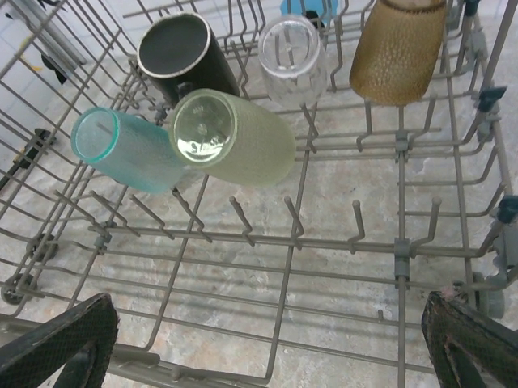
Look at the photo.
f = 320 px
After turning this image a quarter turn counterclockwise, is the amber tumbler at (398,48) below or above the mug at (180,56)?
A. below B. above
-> B
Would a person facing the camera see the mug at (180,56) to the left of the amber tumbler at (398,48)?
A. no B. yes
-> A
